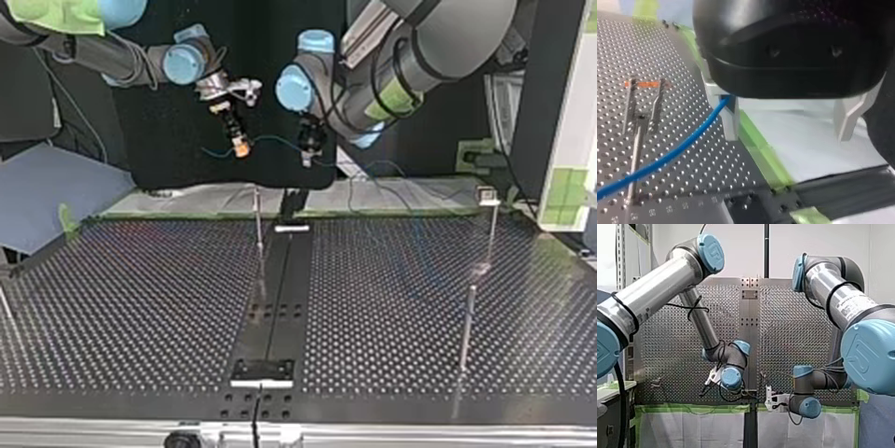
Operator: So how far is the forked clip seen at (644, 105) from point (676, 108)? I need it in cm. Reply in plain English.
Robot: The vector from the forked clip seen at (644, 105) to point (676, 108) has a length of 5.5 cm.
Operator: How much distance separates the camera from point (677, 202)? I need it in cm. Reply in plain English.
Robot: Looking through the camera, point (677, 202) is about 36.5 cm away.
Operator: Which is at less depth: the post seen at (637, 144) or the forked clip seen at (644, 105)? Reply in plain English.
Robot: Of the post seen at (637, 144) and the forked clip seen at (644, 105), the camera is closer to the post.
Operator: Point (795, 163) is how far from the camera? I need it in cm. Reply in plain English.
Robot: Point (795, 163) sits 50.6 cm from the camera.
